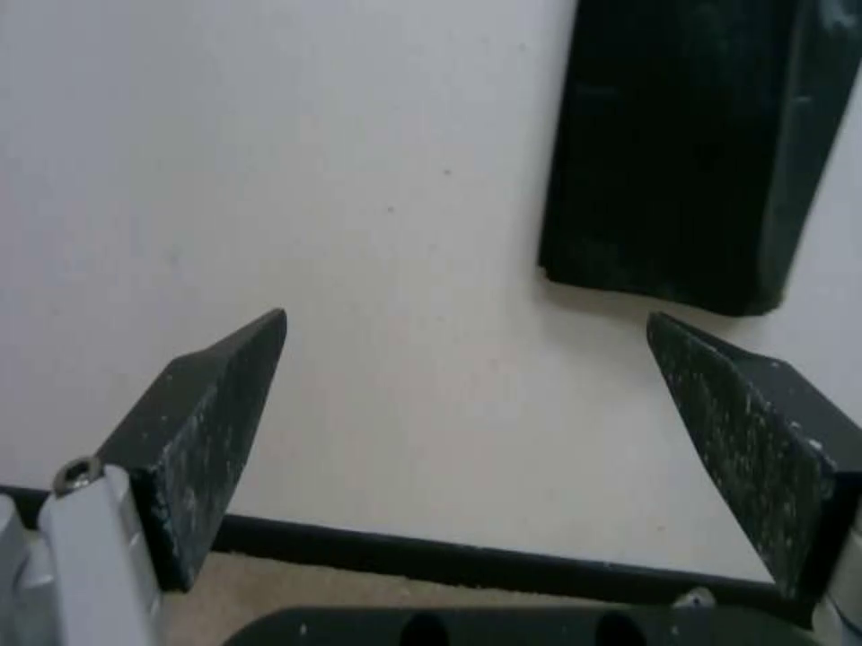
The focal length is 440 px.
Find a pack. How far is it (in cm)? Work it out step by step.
Location: (682, 152)
Endpoints: (558, 119), (825, 163)
Span in the image = √((825 − 558)² + (163 − 119)²) = 271 px
Actual span ≈ 26.8 cm
Depth = focal length × actual span ÷ span in the image = 440 × 26.8 ÷ 271 = 43.5 cm
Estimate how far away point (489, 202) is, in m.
0.49
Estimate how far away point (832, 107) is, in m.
0.42
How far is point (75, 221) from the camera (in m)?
0.51
